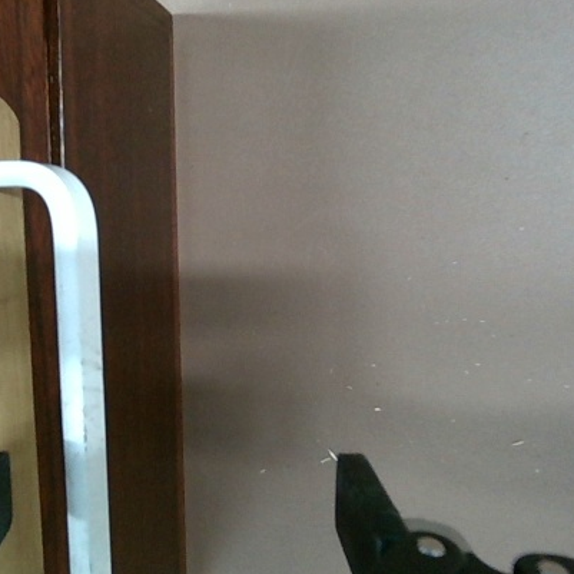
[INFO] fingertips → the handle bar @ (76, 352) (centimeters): 4.9
